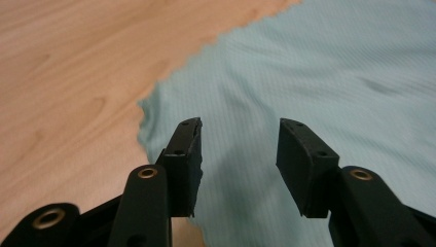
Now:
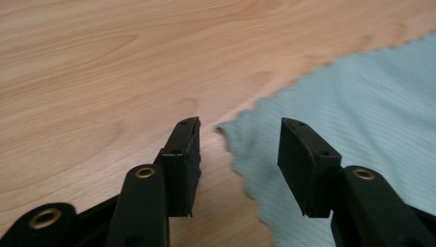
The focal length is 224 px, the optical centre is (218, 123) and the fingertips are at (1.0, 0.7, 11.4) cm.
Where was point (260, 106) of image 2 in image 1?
[158, 90]
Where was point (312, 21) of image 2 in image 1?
[203, 8]
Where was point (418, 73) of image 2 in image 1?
[296, 31]
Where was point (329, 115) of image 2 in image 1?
[221, 84]
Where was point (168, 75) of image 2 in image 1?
[79, 84]
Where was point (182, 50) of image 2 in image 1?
[91, 60]
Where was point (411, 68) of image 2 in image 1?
[291, 28]
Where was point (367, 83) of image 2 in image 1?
[250, 49]
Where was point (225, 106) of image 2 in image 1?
[129, 97]
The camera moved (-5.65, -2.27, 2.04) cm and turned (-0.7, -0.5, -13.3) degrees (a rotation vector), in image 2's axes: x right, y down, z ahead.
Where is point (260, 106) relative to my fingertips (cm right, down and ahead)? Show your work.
In image 1: (158, 90)
Lens distortion: small
Without the rotation = (158, 90) rotated by (0.7, 0.5, 13.3) degrees = (169, 75)
Shift in x = 169 - 260 = -91 px
Pixels from centre = 169 - 218 = -49 px
Depth = (focal length * move right - pixels from centre * move ahead) / shift = (224 * (-5.65) - (-49) * 2.04) / (-91) = (-1265.6 - (-99.96)) / (-91) = -1165.64 / (-91) = 12.8 cm
Right of the camera = (x - centre x) * depth / focal length = (260 - 218) * 12.8 / 224 = 2.4 cm
Down from the camera = (y - centre y) * depth / focal length = (106 - 123) * 12.8 / 224 = -1.0 cm
Offset = (right, down, depth) - fingertips = (2.4, -1.0, 12.8) - (1.0, 0.7, 11.4) = (1.4, -1.7, 1.4) cm
Is that point where the fingertips would close? no
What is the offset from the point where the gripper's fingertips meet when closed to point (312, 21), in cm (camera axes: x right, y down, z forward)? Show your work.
In image 1: (203, 8)
Lens distortion: small
Without the rotation = (203, 8) rotated by (0.7, 0.5, 13.3) degrees = (232, 4)
Shift in x = 232 - 312 = -80 px
Pixels from centre = 232 - 218 = 14 px
Depth = (focal length * move right - pixels from centre * move ahead) / shift = (224 * (-5.65) - 14 * 2.04) / (-80) = (-1265.6 - 28.56) / (-80) = -1294.16 / (-80) = 16.2 cm
Right of the camera ≈ 6.9 cm
Down from the camera ≈ -7.5 cm
Offset = (right, down, depth) - fingertips = (6.9, -7.5, 16.2) - (1.0, 0.7, 11.4) = (5.9, -8.2, 4.8) cm
Is that point where the fingertips would close? no
